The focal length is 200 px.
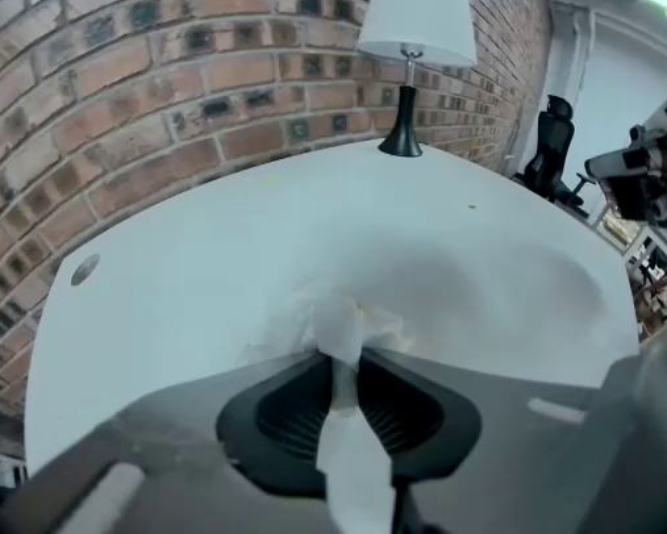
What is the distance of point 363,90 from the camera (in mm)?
337

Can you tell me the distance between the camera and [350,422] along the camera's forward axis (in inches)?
4.33

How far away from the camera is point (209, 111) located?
225 millimetres

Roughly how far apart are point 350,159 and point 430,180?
14.7cm

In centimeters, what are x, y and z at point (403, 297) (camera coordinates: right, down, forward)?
(5.1, 2.3, 14.3)

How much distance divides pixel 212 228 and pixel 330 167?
20.6 centimetres

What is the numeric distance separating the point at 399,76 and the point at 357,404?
61.8cm

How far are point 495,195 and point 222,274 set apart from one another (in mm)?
382

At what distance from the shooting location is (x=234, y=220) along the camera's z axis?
21.3cm

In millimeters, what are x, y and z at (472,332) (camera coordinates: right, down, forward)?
(97, 47, 121)

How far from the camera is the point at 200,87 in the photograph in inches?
7.62

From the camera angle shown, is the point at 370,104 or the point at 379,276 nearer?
the point at 379,276

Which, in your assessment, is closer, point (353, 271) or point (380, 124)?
point (353, 271)

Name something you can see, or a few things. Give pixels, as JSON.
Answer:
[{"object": "brick wall", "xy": [175, 53]}, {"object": "black-stemmed lamp", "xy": [409, 53]}, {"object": "tissue", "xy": [334, 326]}]

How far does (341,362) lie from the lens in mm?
99

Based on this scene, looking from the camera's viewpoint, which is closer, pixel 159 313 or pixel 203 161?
pixel 159 313

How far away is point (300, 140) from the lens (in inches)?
13.57

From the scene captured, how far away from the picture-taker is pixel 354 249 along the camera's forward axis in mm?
178
